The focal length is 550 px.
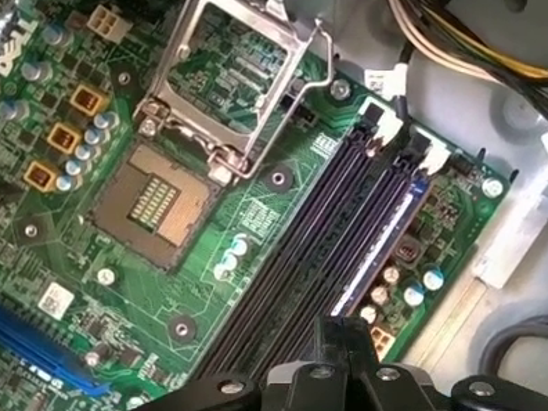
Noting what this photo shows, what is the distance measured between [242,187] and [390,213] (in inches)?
2.36

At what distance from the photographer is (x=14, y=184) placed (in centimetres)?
23.1

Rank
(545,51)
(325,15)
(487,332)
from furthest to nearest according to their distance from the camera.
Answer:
1. (487,332)
2. (545,51)
3. (325,15)

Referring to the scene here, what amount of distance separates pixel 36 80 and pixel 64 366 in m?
0.115

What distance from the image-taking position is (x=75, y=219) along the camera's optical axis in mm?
231

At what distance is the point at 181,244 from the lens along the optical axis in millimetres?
226

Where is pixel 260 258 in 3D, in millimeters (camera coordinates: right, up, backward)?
(-5, -21, -226)

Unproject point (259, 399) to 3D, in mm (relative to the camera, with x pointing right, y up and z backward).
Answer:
(-3, -37, -109)

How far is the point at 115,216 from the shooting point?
0.744 ft

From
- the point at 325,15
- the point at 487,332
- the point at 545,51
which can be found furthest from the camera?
the point at 487,332

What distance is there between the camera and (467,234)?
217mm

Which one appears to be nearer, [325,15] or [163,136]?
[325,15]

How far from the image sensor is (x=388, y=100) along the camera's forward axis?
8.38 inches

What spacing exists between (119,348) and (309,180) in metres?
0.106

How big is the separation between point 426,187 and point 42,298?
164 mm

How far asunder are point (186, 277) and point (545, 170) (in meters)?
0.154

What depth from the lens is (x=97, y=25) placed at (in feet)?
0.693

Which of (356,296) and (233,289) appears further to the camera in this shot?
(233,289)

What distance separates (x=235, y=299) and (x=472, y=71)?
0.134 metres

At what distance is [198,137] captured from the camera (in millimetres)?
215

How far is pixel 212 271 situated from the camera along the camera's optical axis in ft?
0.749

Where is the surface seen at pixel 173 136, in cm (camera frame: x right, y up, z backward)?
(-4.0, 2.8, -22.2)
